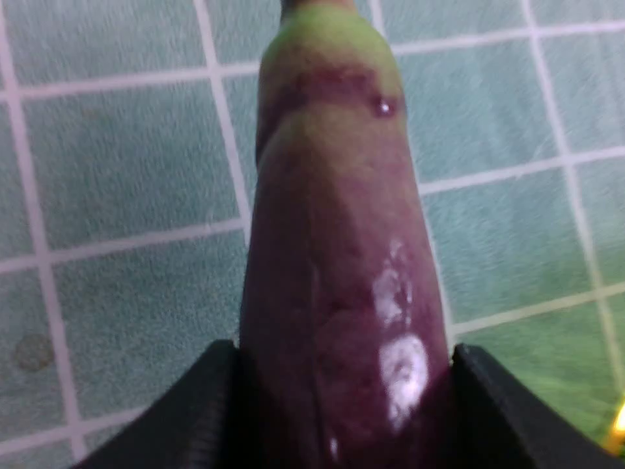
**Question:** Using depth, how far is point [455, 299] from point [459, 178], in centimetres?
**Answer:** Around 3.5 cm.

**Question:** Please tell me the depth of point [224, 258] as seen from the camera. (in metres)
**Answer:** 0.149 m or so.

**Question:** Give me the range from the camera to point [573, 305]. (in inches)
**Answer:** 6.6 in from the camera.

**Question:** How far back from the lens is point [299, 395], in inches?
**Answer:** Its depth is about 3.5 in.

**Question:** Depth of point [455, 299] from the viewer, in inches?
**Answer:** 6.3 in, roughly.

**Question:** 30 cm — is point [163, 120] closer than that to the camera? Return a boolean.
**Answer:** true

